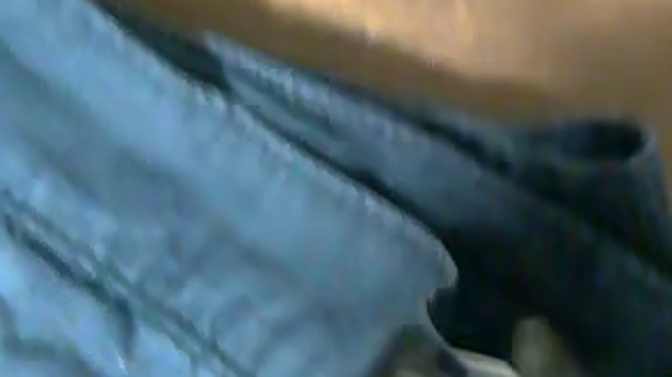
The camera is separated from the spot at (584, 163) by 5.2 inches.
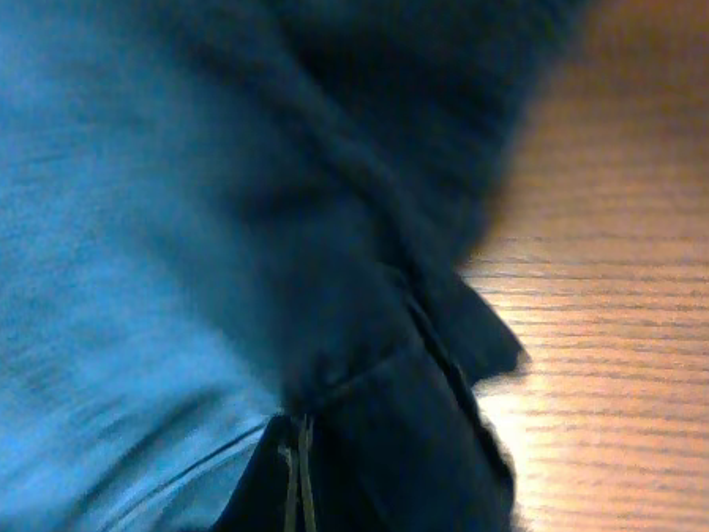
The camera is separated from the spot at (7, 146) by 5.2 inches.
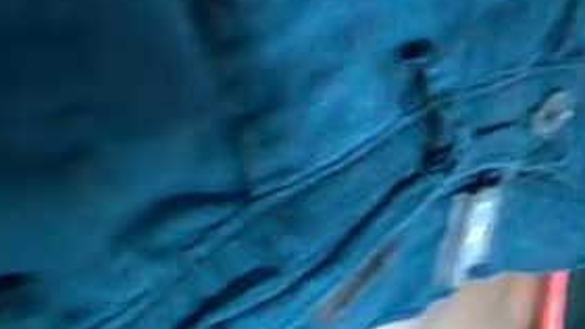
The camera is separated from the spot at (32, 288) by 4.1 inches.
